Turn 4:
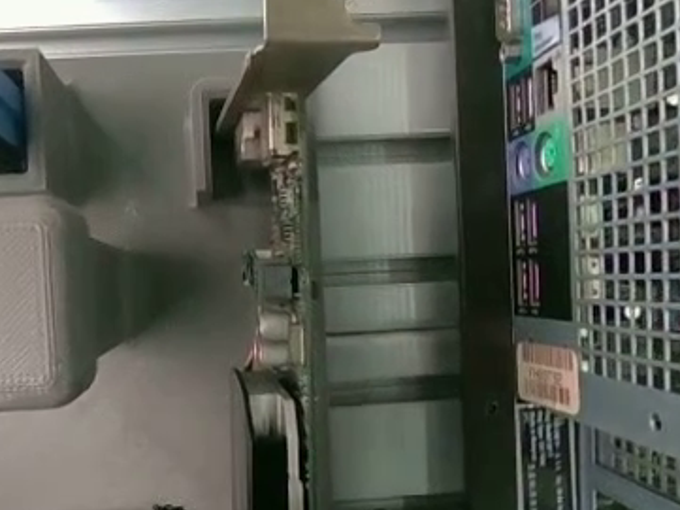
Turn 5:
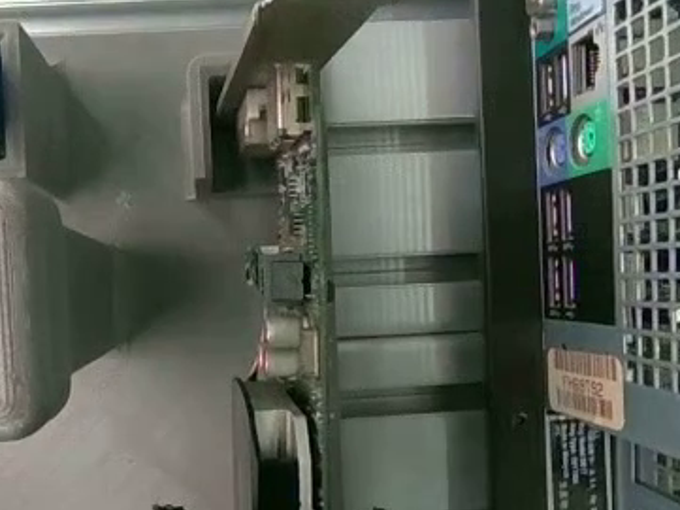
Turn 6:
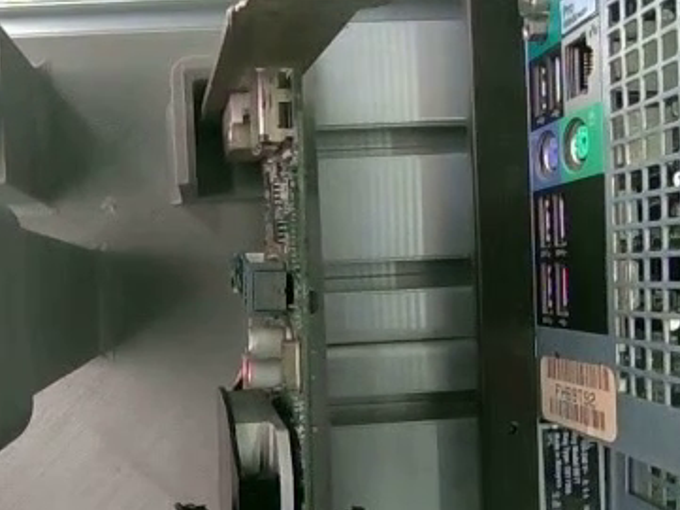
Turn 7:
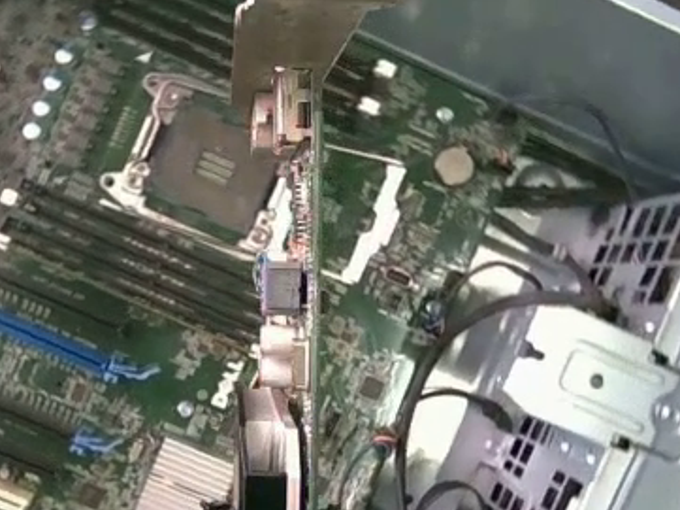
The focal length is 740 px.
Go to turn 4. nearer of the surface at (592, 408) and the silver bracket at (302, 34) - The silver bracket at (302, 34).
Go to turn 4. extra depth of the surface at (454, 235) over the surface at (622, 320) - 8cm.
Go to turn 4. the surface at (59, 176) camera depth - 20cm.
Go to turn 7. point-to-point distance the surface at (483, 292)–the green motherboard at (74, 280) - 22cm.
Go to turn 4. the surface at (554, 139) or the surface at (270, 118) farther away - The surface at (554, 139).
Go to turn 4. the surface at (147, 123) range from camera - 24cm.
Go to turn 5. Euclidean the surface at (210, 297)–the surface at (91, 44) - 8cm.
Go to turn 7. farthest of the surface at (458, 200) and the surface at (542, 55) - The surface at (458, 200).
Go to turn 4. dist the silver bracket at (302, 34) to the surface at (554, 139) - 11cm.
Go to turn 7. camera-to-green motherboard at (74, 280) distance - 37cm.
